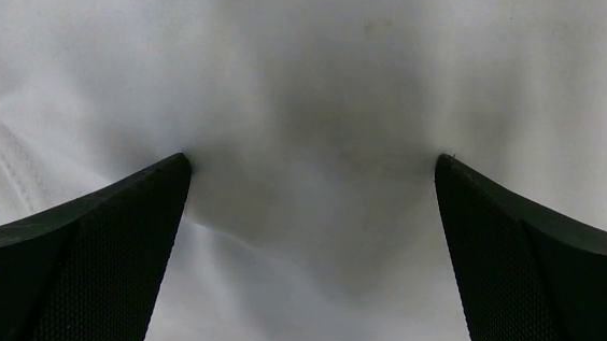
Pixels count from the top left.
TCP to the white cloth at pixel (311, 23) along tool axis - 2 cm
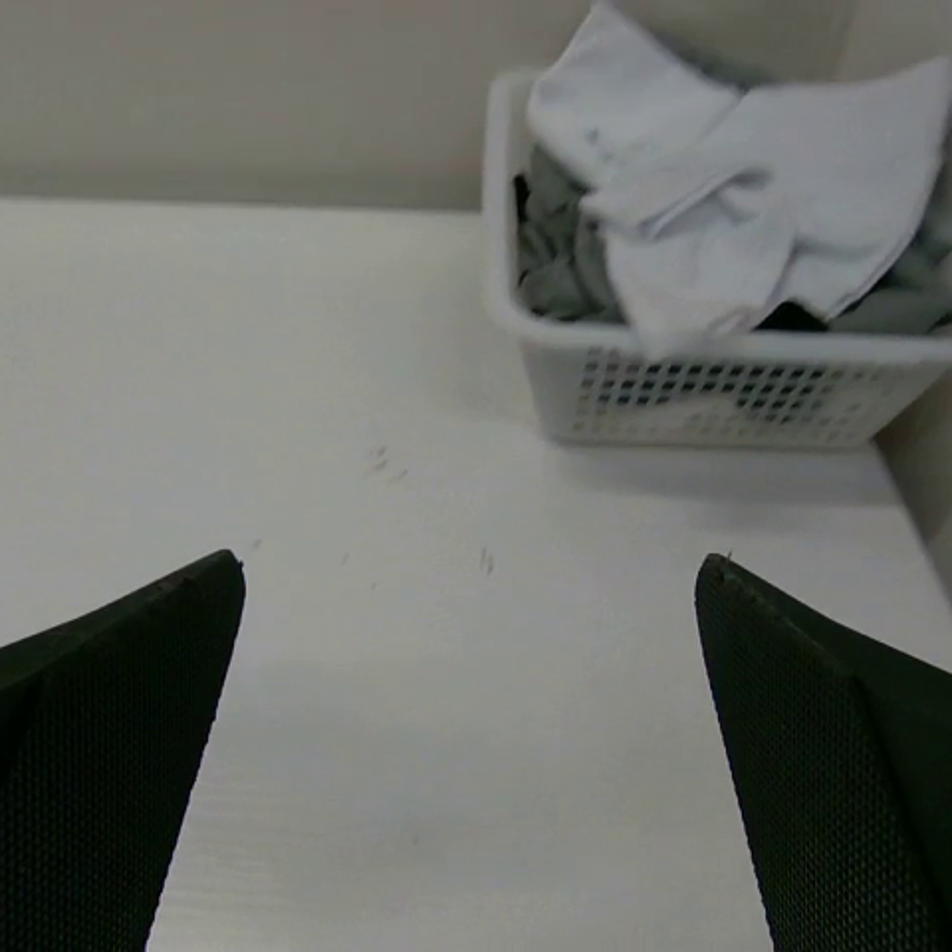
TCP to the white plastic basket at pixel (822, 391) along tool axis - 21 cm
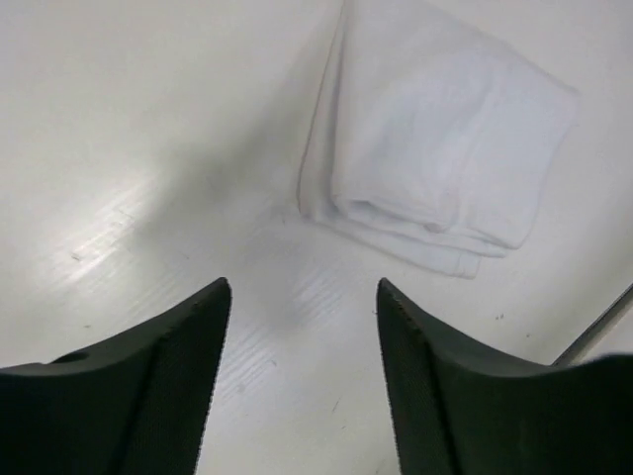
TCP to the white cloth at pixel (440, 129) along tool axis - 15 cm
